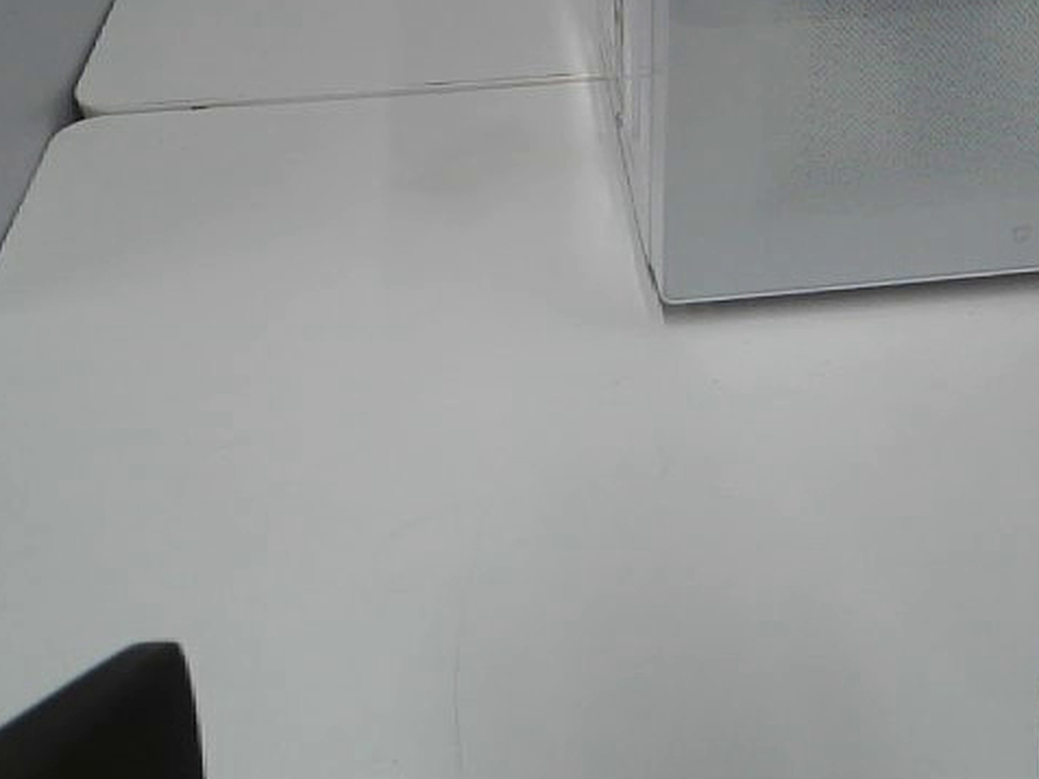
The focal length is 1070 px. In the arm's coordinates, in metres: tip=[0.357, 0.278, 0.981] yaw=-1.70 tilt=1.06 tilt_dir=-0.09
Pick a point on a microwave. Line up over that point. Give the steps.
Microwave: pixel (846, 114)
Spot straight below the gripper: below the image
Offset right in the image ≈ 0.097 m
Offset up in the image ≈ 0.349 m
Image right, in the arm's axes = (cos(yaw), sin(yaw)) = (cos(-1.70), sin(-1.70)) = (-0.129, -0.992)
Image up, in the arm's axes = (-sin(yaw), cos(yaw)) = (0.992, -0.129)
Move = offset right × image right + offset up × image up = 0.097 × (-0.129, -0.992) + 0.349 × (0.992, -0.129) = (0.334, -0.141) m
Goal = tip + move = (0.357, 0.278) + (0.334, -0.141) = (0.691, 0.137) m
Distance to move = √(0.334² + (-0.141)²) = 0.363 m
Already lined up (within 0.02 m)? 0.363 ≥ 0.02, so no
